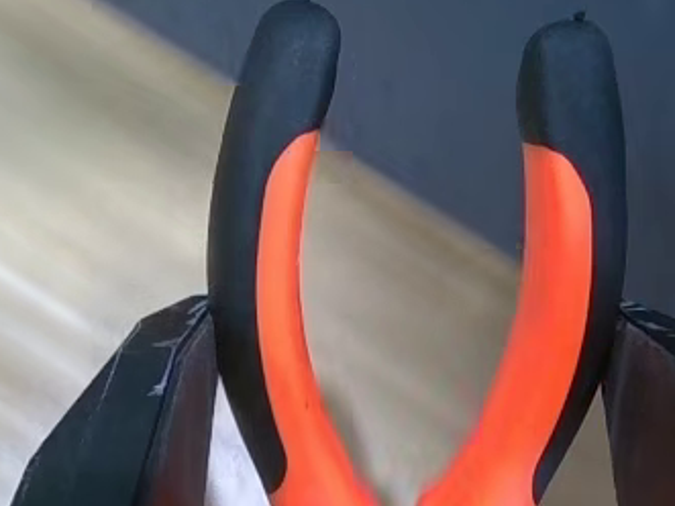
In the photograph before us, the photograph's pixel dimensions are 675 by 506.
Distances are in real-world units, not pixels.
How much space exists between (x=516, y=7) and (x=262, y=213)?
12.0cm

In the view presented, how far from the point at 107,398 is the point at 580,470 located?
19.2cm

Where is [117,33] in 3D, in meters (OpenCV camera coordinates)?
(-0.076, -0.076, 0.284)

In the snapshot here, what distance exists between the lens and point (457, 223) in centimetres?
26.3

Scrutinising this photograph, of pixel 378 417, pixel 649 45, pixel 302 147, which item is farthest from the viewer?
pixel 378 417

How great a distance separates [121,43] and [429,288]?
0.447 ft

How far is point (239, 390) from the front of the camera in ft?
0.374

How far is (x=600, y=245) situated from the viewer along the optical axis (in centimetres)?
10.8

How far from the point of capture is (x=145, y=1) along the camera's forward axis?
0.266m

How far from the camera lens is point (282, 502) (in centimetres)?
11.6

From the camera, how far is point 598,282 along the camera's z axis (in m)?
0.109

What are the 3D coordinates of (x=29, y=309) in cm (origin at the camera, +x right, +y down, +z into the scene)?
(-9.2, 1.7, 24.1)

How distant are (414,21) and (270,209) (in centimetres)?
12.8

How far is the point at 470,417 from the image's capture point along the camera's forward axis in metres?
0.248

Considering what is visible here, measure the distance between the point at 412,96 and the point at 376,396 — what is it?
0.294ft

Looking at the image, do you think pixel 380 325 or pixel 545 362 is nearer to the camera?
pixel 545 362

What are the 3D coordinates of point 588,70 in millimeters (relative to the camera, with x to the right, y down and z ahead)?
(33, -24, 108)

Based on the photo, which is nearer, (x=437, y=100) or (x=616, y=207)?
(x=616, y=207)

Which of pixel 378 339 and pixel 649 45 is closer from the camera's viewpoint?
pixel 649 45

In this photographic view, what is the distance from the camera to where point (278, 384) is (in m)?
0.111

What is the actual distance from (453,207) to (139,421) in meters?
0.185

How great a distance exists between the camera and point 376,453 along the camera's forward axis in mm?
237

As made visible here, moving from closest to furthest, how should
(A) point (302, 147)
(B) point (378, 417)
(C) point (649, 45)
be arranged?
(A) point (302, 147) → (C) point (649, 45) → (B) point (378, 417)
